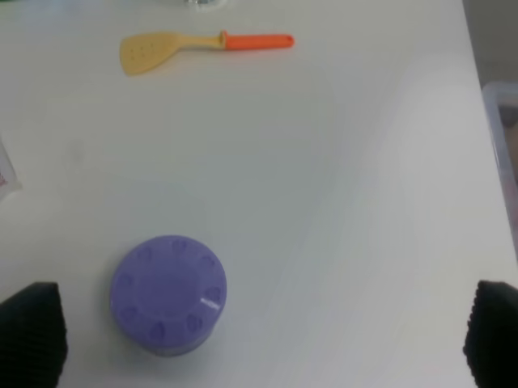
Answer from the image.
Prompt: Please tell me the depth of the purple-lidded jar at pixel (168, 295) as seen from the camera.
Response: Roughly 0.324 m.

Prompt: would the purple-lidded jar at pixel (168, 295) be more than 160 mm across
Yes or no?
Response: no

